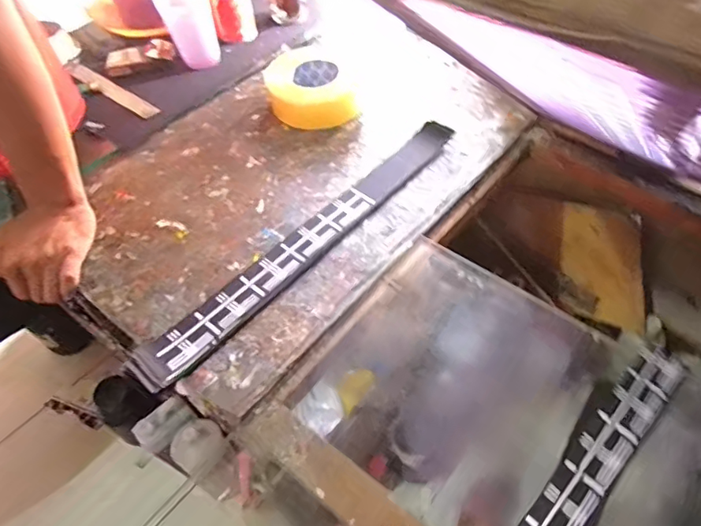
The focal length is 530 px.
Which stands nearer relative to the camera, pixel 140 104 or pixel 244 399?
pixel 244 399

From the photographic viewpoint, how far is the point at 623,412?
48.0cm

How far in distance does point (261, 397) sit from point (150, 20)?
73.6cm

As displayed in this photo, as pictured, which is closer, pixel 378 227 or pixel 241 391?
pixel 241 391

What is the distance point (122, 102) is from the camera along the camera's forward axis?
847 millimetres

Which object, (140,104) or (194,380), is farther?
(140,104)

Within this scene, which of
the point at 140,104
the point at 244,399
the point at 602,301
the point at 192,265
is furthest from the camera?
the point at 602,301

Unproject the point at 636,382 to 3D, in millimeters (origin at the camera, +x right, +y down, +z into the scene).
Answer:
(288, 121, 495)

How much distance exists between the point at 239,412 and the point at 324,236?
0.757 ft

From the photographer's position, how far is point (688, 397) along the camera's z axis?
0.947 m

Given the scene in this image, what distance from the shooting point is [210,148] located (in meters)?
0.799

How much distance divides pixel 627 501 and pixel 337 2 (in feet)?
3.731

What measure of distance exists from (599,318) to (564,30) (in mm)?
930

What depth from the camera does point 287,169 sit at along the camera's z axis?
75.5 centimetres

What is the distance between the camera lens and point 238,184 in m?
0.743

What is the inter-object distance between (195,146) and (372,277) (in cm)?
36.4

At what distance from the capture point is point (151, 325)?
61.2 centimetres

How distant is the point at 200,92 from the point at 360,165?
31.0cm

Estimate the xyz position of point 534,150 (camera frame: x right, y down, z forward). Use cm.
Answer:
(27.9, -17.2, 76.1)

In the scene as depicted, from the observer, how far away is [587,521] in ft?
1.417

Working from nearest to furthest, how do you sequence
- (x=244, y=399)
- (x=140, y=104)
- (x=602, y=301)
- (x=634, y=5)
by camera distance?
(x=634, y=5)
(x=244, y=399)
(x=140, y=104)
(x=602, y=301)

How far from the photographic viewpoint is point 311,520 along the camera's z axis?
18.64 inches

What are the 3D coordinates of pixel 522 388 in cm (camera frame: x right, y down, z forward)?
(35.7, 25.9, 105.5)
